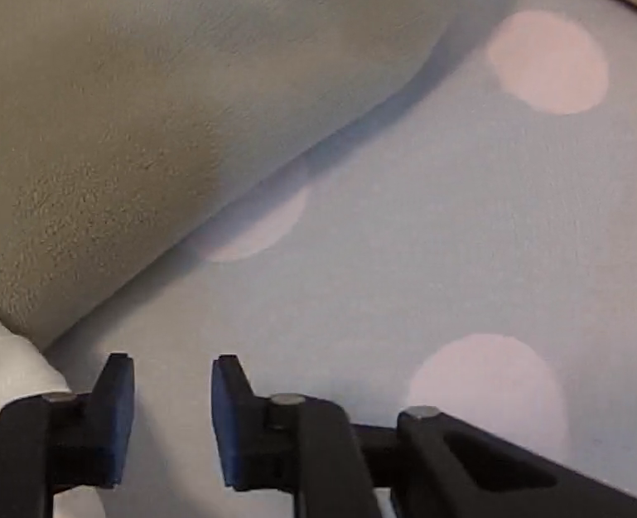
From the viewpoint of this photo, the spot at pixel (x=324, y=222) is 27 centimeters away.
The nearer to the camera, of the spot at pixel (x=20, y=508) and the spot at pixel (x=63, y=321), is the spot at pixel (x=20, y=508).
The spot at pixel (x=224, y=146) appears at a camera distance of 25 centimeters.
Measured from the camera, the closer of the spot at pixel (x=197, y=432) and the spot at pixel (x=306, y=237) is the spot at pixel (x=197, y=432).
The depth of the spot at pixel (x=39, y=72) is 23 centimeters.
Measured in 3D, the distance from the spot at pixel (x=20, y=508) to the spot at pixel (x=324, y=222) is 22 centimeters.
